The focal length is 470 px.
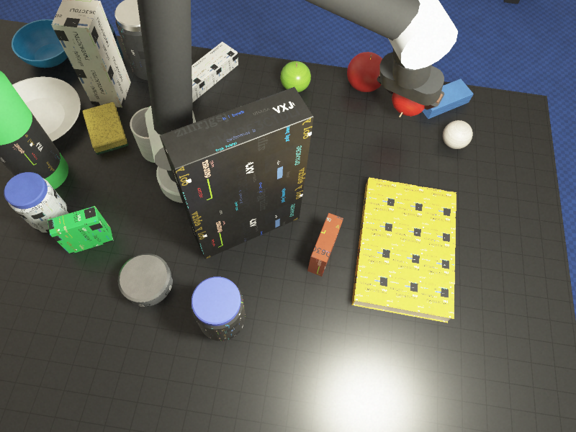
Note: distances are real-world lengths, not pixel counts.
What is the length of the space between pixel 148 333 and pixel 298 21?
2046 millimetres

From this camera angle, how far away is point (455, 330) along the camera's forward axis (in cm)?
79.1

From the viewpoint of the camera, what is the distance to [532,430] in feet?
2.38

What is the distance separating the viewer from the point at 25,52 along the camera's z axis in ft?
3.28

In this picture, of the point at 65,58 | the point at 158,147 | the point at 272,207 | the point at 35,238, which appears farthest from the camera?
the point at 65,58

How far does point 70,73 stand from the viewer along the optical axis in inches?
39.45

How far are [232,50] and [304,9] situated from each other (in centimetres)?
163.8

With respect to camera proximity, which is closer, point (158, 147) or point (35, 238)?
point (158, 147)

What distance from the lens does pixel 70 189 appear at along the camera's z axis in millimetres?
879

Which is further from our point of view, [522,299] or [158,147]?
[522,299]

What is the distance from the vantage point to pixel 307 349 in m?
0.77

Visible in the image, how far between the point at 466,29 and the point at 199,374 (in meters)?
2.34

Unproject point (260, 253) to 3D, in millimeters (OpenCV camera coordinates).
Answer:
(-50, 68, 837)

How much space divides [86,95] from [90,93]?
0.05 m

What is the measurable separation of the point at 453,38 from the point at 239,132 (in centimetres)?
31.2

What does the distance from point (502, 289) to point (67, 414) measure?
2.437 ft

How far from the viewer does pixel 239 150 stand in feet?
1.93

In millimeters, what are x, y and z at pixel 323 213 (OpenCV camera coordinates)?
(67, -5, 878)

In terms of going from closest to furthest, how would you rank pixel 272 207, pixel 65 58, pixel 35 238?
pixel 272 207, pixel 35 238, pixel 65 58

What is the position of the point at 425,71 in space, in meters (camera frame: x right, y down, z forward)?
(0.214, -0.224, 0.725)

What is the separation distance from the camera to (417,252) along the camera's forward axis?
81.9 cm

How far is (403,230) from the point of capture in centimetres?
83.8
